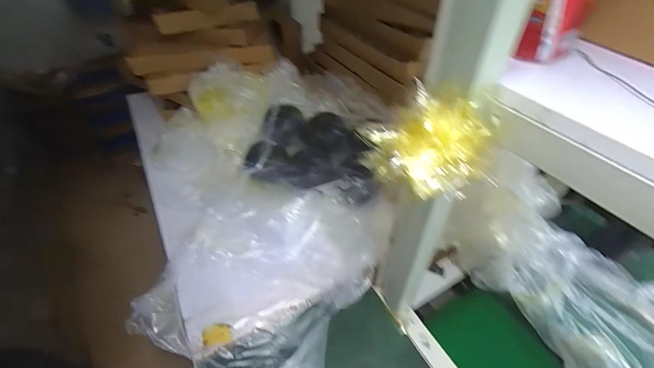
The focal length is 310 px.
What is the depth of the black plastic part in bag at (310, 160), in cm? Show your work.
Opposite edges: (245, 155), (378, 189)
True size ≈ 37.9 cm
Size in the image = √((378 − 245)² + (189 − 155)²) = 137 px
Depth = focal length × true size / size in the image = 310 × 37.9 / 137 = 85.8 cm
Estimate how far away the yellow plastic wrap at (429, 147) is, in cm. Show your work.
Opposite edges: (358, 130), (497, 130)
True size ≈ 13.7 cm
Size in the image = 497 − 358 = 139 px
Depth = focal length × true size / size in the image = 310 × 13.7 / 139 = 30.6 cm
